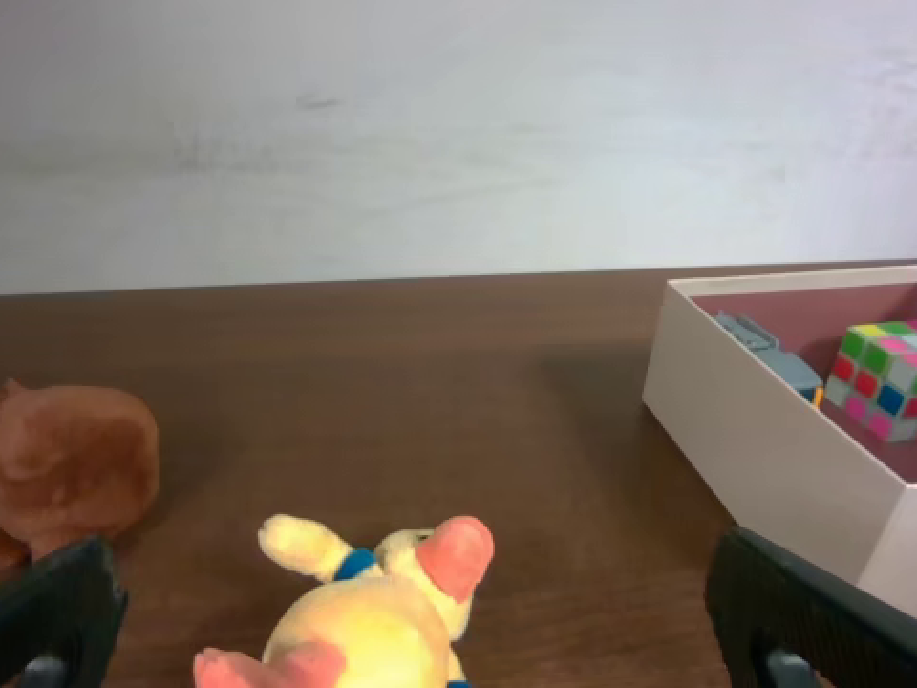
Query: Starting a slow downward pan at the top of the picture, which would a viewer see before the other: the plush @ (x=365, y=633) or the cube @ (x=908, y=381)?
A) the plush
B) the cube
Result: B) the cube
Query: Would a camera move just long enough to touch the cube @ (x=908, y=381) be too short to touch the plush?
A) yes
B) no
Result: B) no
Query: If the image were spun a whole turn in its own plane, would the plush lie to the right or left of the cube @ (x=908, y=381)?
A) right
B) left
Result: B) left
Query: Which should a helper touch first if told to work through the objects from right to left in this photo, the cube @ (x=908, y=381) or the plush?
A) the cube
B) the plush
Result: A) the cube
